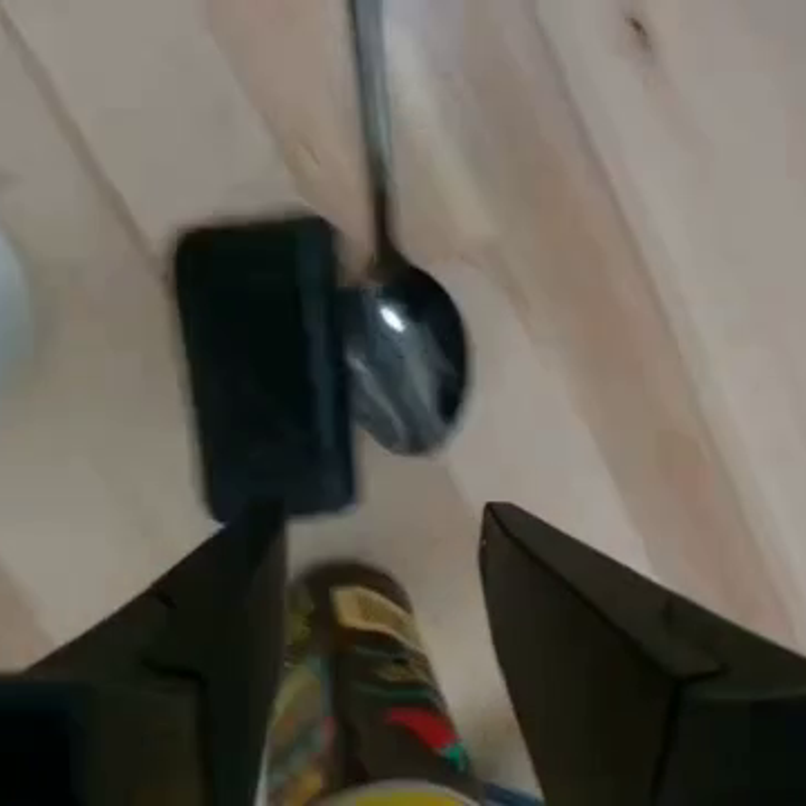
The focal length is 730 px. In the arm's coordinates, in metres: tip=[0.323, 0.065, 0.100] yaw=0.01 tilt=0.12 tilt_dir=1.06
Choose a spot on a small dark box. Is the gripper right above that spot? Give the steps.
Small dark box: at (265, 392)
Spot straight below the gripper: (366, 461)
Error right in the image ≈ -0.020 m
Error up in the image ≈ 0.014 m
Image right, in the arm's axes = (cos(yaw), sin(yaw)) = (cos(0.01), sin(0.01)) = (1.000, 0.010)
Image up, in the arm's axes = (-sin(yaw), cos(yaw)) = (-0.010, 1.000)
Move = error right × image right + error up × image up = -0.020 × (1.000, 0.010) + 0.014 × (-0.010, 1.000) = (-0.020, 0.014) m
Target = tip + move = (0.323, 0.065) + (-0.020, 0.014) = (0.303, 0.079) m
Length of the move = √((-0.020)² + 0.014²) = 0.024 m
Lined up (within 0.02 m)? 0.024 ≥ 0.02, so no
